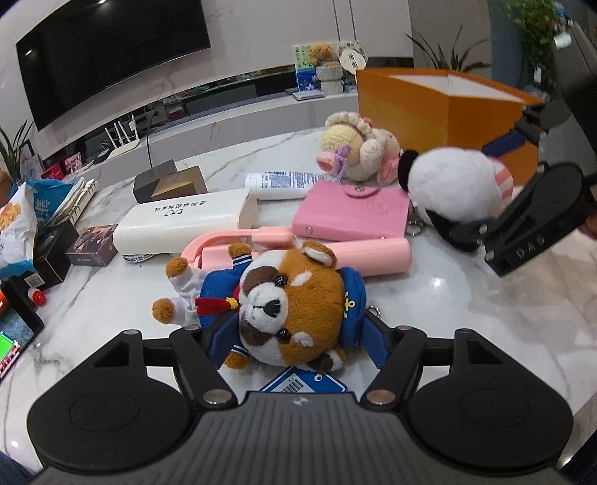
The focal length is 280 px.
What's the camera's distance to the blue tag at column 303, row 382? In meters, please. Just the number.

0.140

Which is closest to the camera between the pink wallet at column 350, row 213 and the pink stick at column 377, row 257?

pink stick

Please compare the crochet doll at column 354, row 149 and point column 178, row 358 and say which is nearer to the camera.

point column 178, row 358

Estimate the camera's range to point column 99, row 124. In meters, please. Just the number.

1.243

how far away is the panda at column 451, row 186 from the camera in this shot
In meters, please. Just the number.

0.197

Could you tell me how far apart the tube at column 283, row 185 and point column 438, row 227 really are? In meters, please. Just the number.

0.176

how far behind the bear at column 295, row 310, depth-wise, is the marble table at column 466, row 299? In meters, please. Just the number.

0.052

